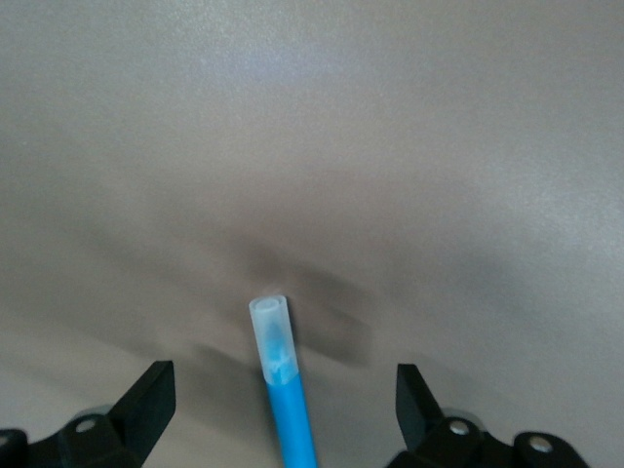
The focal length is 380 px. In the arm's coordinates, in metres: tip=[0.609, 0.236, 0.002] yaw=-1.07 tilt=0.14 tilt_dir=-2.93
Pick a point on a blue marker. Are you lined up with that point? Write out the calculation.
Blue marker: pixel (292, 414)
Going straight down, the gripper lands at: (289, 372)
Gap right in the picture ≈ 0.000 m
Gap up in the picture ≈ -0.021 m
Picture right, in the arm's axes = (cos(yaw), sin(yaw)) = (cos(-1.07), sin(-1.07)) = (0.480, -0.877)
Picture up, in the arm's axes = (-sin(yaw), cos(yaw)) = (0.877, 0.480)
Move = gap right × picture right + gap up × picture up = 0.000 × (0.480, -0.877) + (-0.021) × (0.877, 0.480) = (-0.018, -0.010) m
Target = tip + move = (0.609, 0.236) + (-0.018, -0.010) = (0.591, 0.226) m
Distance to move = √((-0.018)² + (-0.010)²) = 0.021 m
Lined up (within 0.02 m)? 0.021 ≥ 0.02, so no
